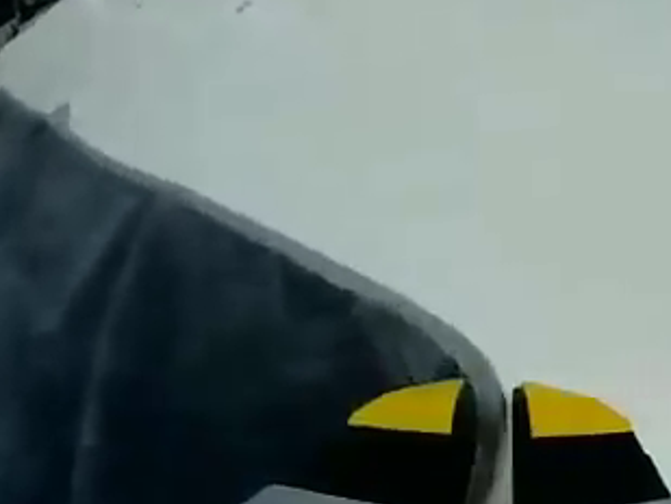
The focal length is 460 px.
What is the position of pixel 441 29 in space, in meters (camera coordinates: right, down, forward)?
(0.057, -0.128, 0.237)

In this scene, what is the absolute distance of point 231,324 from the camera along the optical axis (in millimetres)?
156

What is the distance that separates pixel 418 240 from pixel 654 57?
163mm

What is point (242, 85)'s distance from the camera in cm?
25.4

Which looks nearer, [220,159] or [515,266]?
[515,266]

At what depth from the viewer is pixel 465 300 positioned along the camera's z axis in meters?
0.14

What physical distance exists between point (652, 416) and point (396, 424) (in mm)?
74

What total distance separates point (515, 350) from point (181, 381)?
109mm

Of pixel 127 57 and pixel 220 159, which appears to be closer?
pixel 220 159

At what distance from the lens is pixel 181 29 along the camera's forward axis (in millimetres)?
347

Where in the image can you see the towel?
(105, 372)

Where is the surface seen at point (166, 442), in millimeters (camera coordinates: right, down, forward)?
(-60, 63, 137)

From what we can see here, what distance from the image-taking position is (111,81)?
32.6 centimetres

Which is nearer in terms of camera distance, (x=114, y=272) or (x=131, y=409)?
(x=131, y=409)

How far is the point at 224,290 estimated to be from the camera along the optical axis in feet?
0.54

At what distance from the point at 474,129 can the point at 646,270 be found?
0.09 meters

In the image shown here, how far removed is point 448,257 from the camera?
0.15 m

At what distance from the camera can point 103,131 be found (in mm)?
277
